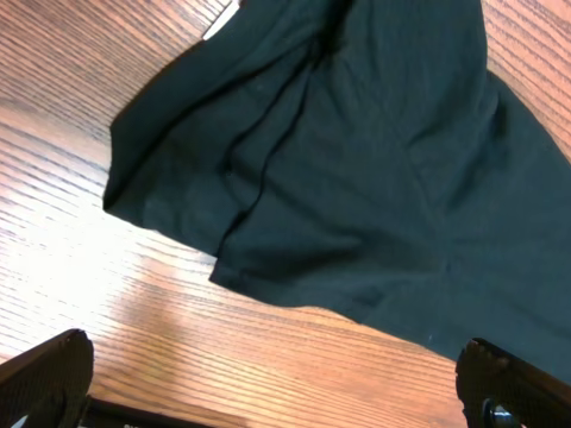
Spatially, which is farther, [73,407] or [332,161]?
[332,161]

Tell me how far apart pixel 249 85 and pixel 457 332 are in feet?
0.982

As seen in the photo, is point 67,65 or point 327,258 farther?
point 327,258

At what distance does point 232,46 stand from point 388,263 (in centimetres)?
18.7

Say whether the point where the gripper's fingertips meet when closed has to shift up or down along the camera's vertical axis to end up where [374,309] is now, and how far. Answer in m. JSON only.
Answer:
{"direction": "down", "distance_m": 0.047}

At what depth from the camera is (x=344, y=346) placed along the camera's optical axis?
351 millimetres

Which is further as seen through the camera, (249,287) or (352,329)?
(352,329)

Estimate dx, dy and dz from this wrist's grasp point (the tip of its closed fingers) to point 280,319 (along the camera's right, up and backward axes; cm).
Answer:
(-0.2, -5.3, -22.4)

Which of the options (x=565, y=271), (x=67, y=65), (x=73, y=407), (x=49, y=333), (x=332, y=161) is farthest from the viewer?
(x=565, y=271)

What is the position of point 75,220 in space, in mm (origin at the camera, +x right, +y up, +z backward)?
(-135, -4, -244)

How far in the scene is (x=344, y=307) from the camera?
0.320 metres

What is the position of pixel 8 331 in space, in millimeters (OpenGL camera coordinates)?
(-198, -84, -270)

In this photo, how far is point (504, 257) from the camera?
0.333 m

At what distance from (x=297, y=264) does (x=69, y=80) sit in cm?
18.4

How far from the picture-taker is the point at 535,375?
0.072 metres

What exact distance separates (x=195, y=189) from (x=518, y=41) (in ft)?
0.756

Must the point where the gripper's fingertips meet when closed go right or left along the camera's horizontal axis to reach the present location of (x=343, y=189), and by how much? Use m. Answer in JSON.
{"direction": "right", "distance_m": 0.041}

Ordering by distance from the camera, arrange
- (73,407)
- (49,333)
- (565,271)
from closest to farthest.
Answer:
(73,407) < (49,333) < (565,271)

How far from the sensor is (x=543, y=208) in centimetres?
31.6

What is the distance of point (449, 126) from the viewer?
0.856ft

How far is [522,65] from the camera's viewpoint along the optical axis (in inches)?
10.33

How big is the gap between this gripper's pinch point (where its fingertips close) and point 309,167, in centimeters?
16.4

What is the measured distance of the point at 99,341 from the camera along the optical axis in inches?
11.44

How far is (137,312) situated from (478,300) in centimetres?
29.5

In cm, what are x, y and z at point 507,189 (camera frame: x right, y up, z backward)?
(16.9, 1.8, -29.5)

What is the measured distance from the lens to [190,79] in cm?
22.0

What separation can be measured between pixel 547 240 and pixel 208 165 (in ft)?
0.970
